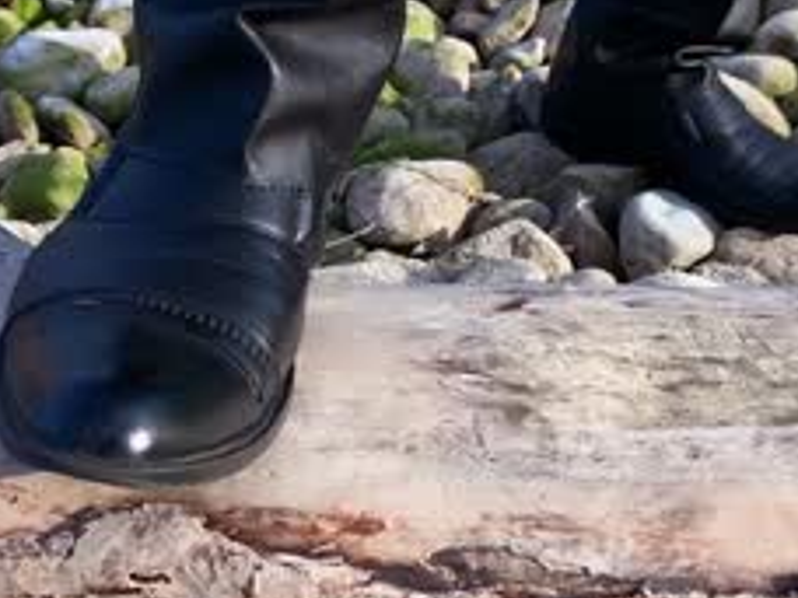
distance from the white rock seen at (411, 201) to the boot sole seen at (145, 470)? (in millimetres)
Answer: Around 507 mm.
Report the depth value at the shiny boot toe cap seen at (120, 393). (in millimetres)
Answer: Its depth is about 1047 mm.
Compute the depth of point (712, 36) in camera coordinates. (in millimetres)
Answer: Estimated at 1492 mm.
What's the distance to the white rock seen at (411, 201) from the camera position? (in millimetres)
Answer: 1513 mm from the camera.
